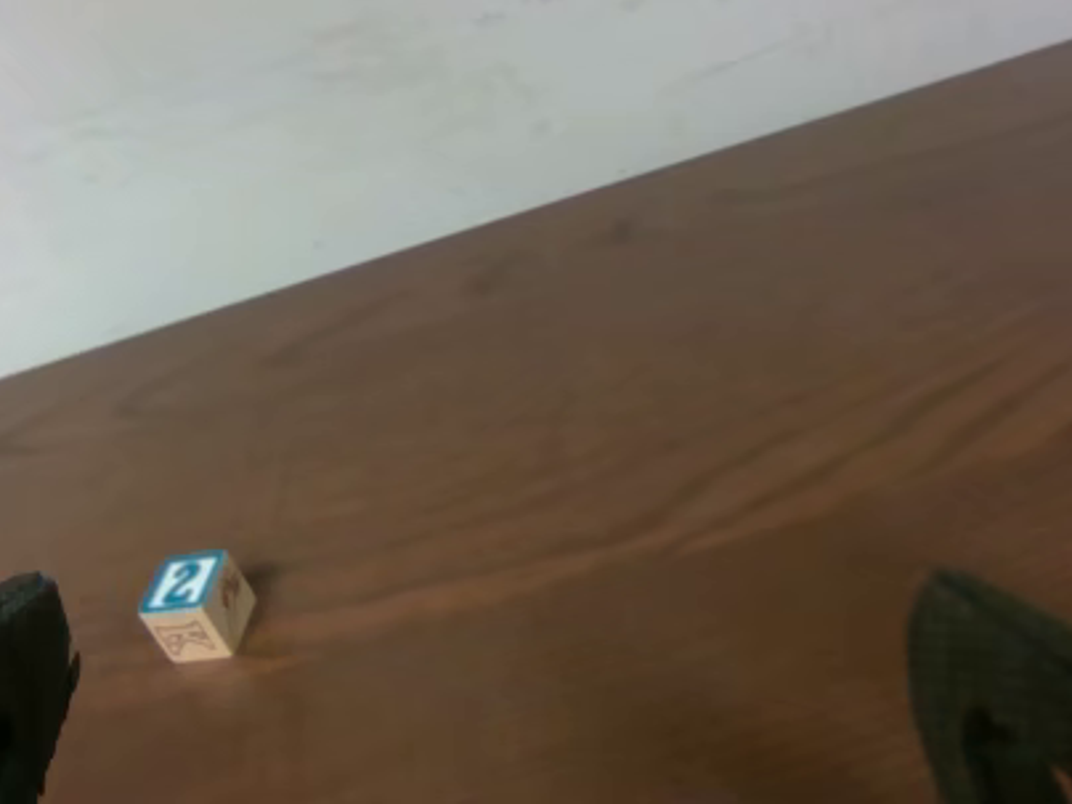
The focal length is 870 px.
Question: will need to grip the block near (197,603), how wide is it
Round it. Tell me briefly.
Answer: The block near (197,603): about 4 centimetres.

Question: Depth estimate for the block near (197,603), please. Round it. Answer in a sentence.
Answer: The camera is 33 centimetres from the block near (197,603).

